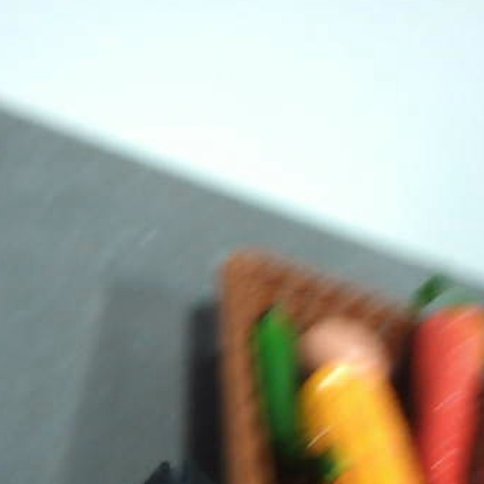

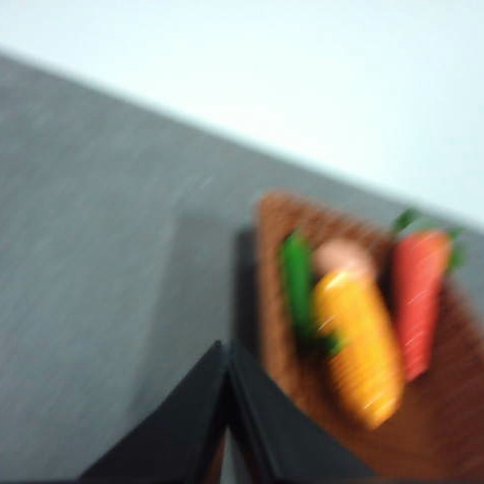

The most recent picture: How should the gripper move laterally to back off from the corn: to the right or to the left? Left.
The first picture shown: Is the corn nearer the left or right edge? Right.
